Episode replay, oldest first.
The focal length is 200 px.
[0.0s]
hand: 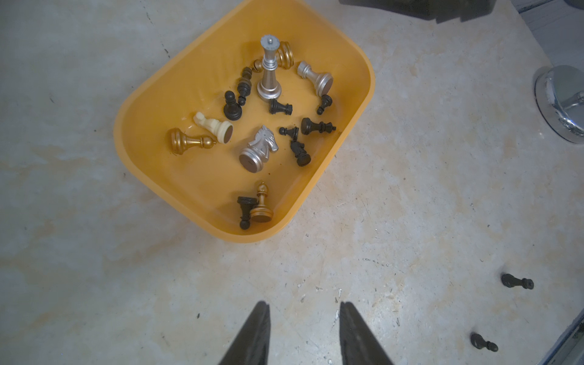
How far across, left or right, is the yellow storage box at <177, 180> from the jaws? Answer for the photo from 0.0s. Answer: About 5.0 inches left, I think.
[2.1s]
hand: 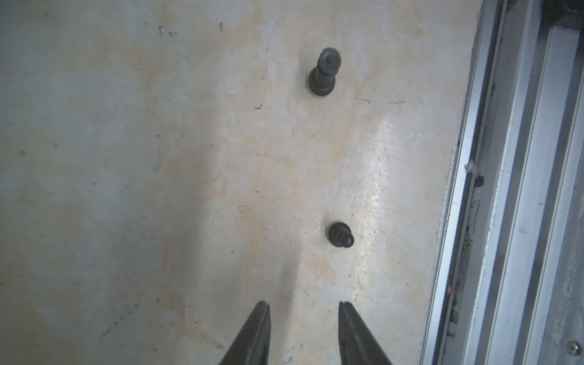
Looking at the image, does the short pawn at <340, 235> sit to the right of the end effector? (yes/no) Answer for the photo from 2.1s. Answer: Yes.
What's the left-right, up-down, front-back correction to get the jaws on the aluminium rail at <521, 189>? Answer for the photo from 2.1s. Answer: 6.2 inches right, 0.9 inches up and 2.5 inches forward in the gripper frame.
